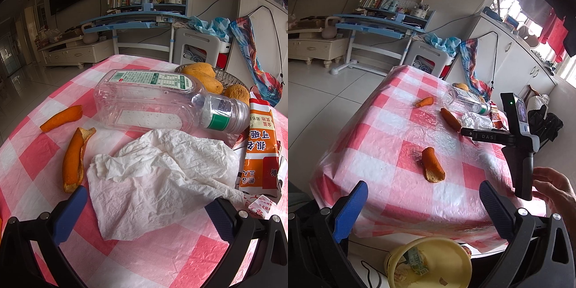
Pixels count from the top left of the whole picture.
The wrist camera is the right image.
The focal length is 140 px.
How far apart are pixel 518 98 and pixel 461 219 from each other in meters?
0.247

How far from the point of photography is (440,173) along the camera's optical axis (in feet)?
0.638

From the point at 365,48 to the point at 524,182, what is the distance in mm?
1537

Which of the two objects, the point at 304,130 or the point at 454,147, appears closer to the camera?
the point at 454,147

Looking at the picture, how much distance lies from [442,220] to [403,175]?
0.082 metres

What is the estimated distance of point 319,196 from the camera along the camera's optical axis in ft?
0.444

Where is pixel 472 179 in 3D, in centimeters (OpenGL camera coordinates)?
(7.1, -6.1, -23.4)

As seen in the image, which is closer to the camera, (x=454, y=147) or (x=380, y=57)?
(x=454, y=147)

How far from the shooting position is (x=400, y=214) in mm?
154

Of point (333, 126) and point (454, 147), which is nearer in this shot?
point (454, 147)

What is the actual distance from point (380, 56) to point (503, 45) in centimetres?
125.7

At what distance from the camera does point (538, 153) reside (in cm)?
115.5

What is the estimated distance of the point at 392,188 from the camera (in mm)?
160

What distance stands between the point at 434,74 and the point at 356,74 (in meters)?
0.741

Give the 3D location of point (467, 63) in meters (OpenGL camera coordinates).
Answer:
(0.323, 0.711, -1.076)

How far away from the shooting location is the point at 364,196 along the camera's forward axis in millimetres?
103

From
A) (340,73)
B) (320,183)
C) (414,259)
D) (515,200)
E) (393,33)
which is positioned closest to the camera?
(320,183)

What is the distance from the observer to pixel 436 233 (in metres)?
0.242

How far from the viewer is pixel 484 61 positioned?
1.082 m

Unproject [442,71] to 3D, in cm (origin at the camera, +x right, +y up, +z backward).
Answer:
(11.2, 67.4, -118.1)

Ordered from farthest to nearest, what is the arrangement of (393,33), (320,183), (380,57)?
(380,57) → (393,33) → (320,183)

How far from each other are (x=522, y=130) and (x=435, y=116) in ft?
0.629

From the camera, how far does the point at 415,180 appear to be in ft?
0.596
